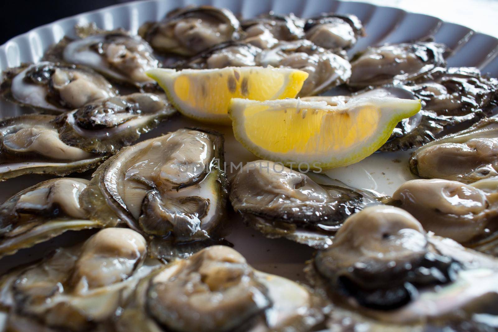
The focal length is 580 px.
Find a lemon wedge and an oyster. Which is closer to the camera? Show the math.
Lemon wedge: pixel (317, 128), depth ≈ 24.1 cm
Oyster: pixel (293, 203), depth ≈ 21.6 cm
Depths: 21.6 < 24.1
Answer: oyster
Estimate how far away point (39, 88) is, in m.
0.293
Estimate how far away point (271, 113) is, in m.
0.246
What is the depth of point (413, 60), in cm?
30.6
